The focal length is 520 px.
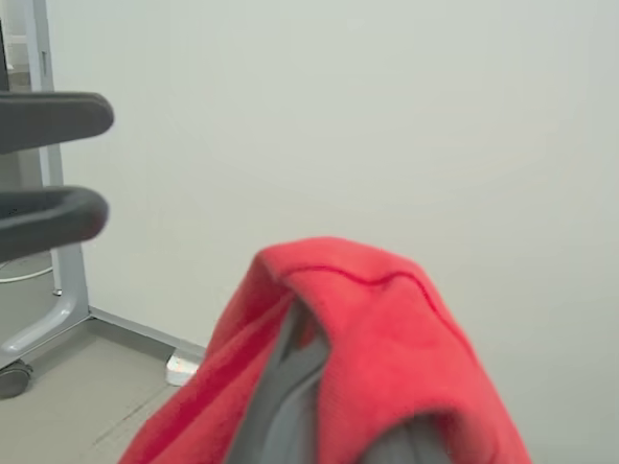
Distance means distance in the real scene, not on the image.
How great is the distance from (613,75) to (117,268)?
0.773m

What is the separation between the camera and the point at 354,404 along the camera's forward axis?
6.6 centimetres

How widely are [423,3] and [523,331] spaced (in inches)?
15.79

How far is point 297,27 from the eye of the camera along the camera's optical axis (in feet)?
2.021

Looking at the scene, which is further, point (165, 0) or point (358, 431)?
point (165, 0)

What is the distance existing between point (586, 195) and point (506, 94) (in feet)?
0.458

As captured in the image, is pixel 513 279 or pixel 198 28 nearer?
pixel 513 279

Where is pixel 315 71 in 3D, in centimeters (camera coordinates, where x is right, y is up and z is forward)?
(0.7, 19.2, 62.4)

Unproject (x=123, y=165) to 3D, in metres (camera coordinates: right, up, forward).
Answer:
(-0.282, 0.101, 0.805)

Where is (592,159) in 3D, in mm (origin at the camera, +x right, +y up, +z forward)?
(298, 77, 522)

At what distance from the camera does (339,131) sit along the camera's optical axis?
0.635 m

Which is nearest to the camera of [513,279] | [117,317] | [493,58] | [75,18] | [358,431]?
[358,431]

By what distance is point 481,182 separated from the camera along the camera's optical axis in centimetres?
58.0

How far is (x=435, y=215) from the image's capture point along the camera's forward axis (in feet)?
2.023

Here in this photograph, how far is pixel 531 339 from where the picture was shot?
0.614m

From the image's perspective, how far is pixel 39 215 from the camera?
0.137 metres

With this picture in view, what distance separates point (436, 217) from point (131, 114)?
46.4 centimetres

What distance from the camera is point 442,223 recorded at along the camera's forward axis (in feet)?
2.019

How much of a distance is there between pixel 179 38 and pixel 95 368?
22.72 inches

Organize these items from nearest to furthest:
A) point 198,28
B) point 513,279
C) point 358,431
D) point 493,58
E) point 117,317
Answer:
1. point 358,431
2. point 493,58
3. point 513,279
4. point 198,28
5. point 117,317

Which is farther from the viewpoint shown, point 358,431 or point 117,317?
point 117,317

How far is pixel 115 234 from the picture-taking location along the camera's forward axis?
863 millimetres

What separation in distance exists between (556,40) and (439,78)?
4.84 inches
